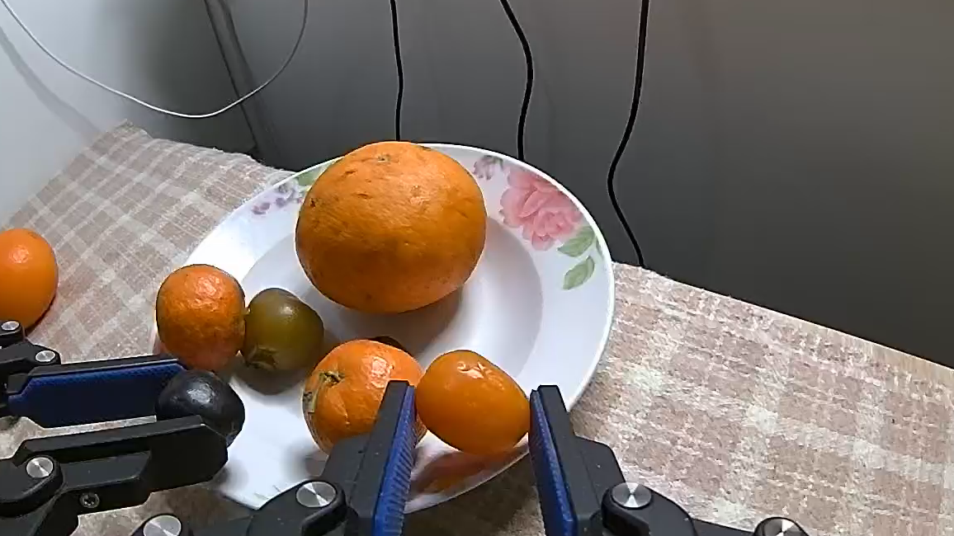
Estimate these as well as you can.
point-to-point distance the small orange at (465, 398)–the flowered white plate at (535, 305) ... 7.4cm
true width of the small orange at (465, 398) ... 2.7cm
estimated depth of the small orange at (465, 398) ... 11.2cm
